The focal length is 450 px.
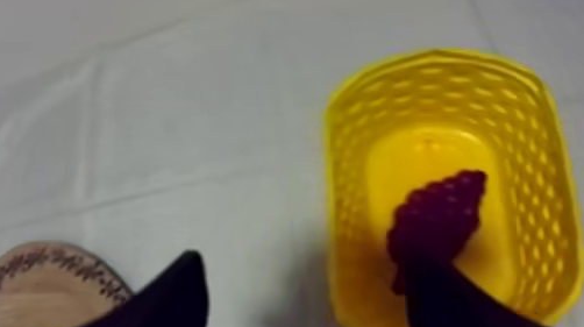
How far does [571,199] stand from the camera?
274 mm

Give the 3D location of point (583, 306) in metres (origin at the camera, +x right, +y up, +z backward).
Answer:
(0.262, -0.131, -0.333)

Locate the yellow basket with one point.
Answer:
(351, 175)

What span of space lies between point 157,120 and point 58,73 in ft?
0.608

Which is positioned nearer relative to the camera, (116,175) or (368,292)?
(368,292)

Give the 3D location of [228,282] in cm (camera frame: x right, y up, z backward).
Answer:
(-5.9, -10.9, -40.5)

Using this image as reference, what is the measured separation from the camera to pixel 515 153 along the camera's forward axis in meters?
0.364

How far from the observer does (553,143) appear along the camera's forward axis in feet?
0.997

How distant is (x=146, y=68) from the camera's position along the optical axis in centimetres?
50.4

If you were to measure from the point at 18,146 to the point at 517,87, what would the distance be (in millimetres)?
568

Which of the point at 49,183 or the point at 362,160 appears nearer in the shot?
the point at 362,160

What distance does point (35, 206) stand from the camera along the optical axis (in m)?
0.474

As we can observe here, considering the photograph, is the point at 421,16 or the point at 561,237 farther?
the point at 421,16

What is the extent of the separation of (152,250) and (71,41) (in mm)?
289

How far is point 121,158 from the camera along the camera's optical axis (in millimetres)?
470

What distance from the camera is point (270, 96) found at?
46.0 cm

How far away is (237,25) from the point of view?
1.638ft

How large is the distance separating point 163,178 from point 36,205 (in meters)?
0.176
